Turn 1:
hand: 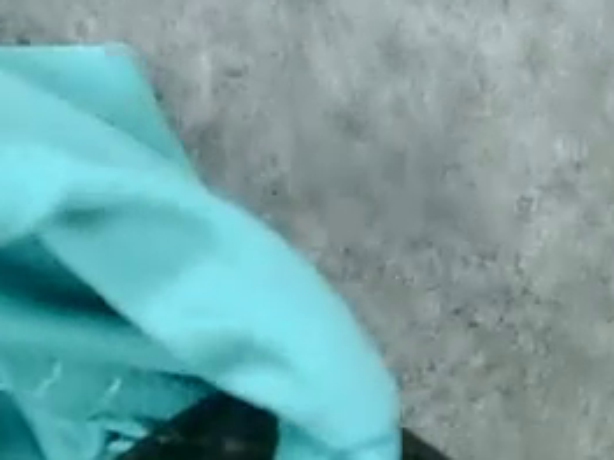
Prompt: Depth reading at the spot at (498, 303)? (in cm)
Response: ~15.8 cm

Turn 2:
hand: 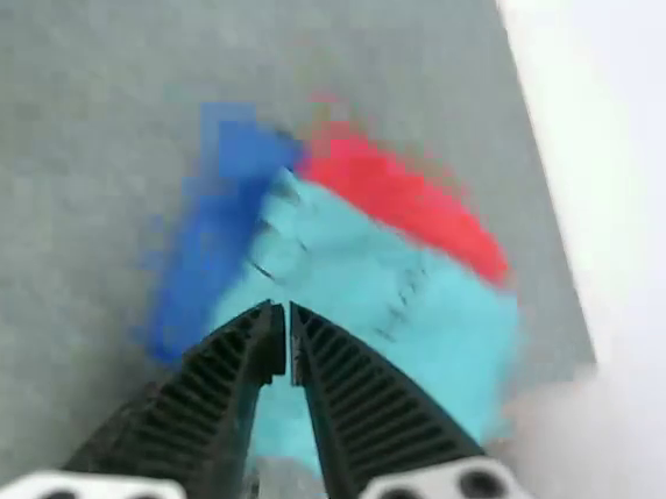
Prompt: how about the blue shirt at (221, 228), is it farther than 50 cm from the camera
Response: no

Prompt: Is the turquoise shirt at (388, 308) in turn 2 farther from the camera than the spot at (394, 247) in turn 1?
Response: yes

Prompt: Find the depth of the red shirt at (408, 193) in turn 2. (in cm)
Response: ~39.0 cm

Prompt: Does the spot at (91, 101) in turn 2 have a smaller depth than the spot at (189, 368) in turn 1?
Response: no

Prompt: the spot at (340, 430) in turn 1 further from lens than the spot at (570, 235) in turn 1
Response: no

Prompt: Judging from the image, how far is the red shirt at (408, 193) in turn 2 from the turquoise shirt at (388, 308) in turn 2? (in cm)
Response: ~8.7 cm

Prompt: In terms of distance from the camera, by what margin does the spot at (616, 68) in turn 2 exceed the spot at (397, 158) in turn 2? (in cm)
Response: ~7.8 cm

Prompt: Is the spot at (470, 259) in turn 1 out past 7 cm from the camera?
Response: yes

